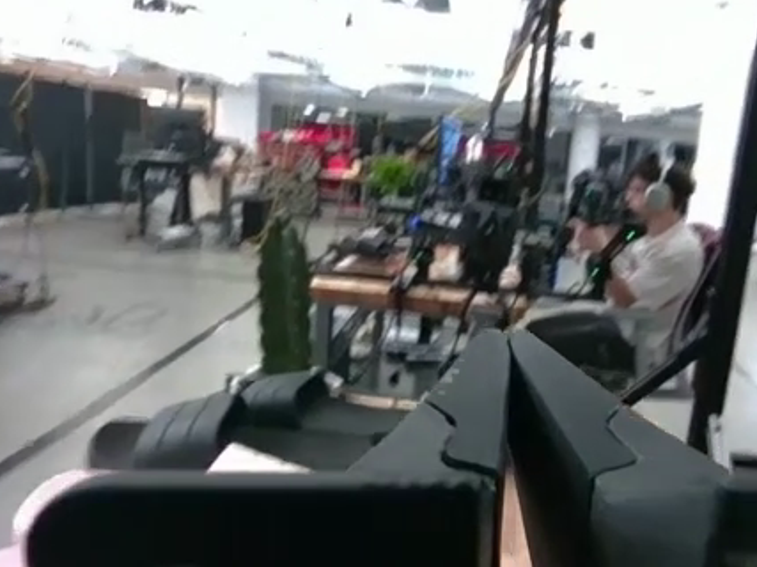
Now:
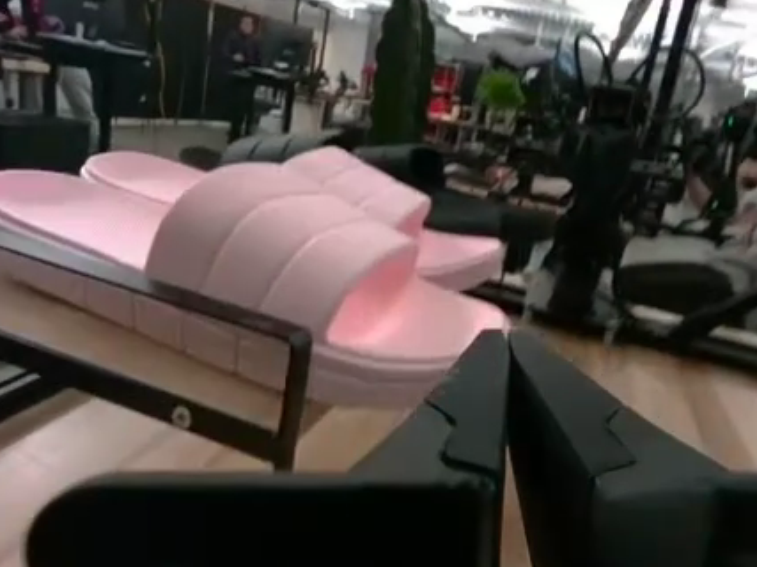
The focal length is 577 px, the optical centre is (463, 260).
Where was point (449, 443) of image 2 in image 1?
on the gripper
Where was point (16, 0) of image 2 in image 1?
out of view
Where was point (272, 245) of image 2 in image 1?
out of view
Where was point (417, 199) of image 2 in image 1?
hidden
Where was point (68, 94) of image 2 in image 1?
out of view
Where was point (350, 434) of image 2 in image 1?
out of view
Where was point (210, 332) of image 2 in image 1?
out of view
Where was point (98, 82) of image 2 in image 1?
out of view
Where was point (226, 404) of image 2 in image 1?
out of view
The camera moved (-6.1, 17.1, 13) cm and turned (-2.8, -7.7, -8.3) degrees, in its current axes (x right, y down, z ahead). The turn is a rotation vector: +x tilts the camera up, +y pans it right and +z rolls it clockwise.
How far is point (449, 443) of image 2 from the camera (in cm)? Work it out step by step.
In image 1: it moves with the camera, so can't triangulate
Depth ≈ 6.3 cm
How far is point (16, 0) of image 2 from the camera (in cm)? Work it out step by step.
In image 1: out of view, so can't triangulate
Depth ≈ 358.0 cm
